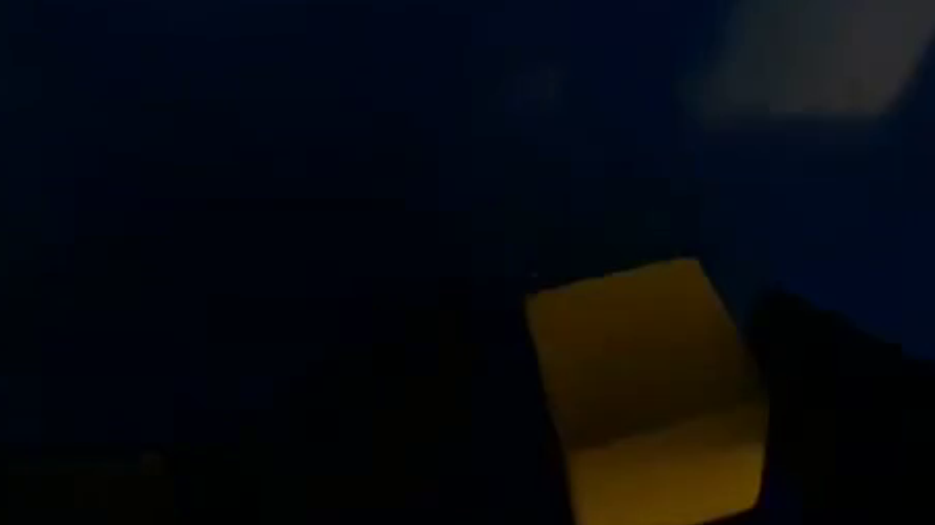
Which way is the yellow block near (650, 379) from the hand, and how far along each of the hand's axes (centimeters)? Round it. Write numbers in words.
Zero centimetres right, zero centimetres down, two centimetres back
